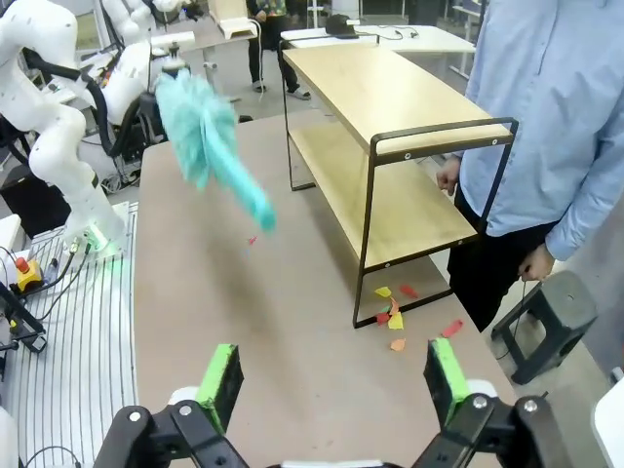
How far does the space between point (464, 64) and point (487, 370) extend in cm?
395.1

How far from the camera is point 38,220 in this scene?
1972 millimetres

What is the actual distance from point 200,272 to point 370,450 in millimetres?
462

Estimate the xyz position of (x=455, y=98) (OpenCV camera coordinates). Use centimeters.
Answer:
(20.3, -20.2, 43.7)

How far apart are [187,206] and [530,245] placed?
0.850m

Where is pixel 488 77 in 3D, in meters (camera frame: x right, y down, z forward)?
(0.378, -0.351, 0.624)

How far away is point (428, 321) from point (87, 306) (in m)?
0.827

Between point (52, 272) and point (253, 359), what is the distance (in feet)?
2.489

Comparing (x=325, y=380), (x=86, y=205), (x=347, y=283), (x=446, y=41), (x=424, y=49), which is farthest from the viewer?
(x=446, y=41)

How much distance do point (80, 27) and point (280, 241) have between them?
316.2cm

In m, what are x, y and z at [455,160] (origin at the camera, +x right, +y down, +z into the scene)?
(0.394, -0.225, 0.888)

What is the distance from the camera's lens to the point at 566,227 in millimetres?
620

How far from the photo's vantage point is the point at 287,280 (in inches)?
26.21

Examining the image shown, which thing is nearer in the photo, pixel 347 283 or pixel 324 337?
pixel 324 337

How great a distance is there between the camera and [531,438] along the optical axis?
2.78 inches

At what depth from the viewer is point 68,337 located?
724mm

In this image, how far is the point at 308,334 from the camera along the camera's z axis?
23.01 inches

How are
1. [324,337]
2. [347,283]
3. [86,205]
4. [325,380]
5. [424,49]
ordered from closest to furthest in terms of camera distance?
[325,380] < [324,337] < [347,283] < [86,205] < [424,49]

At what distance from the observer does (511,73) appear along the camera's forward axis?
21.65 inches

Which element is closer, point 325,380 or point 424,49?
point 325,380

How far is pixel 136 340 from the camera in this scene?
1.903 feet

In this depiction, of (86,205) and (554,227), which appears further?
(86,205)

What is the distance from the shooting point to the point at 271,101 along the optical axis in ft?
9.687
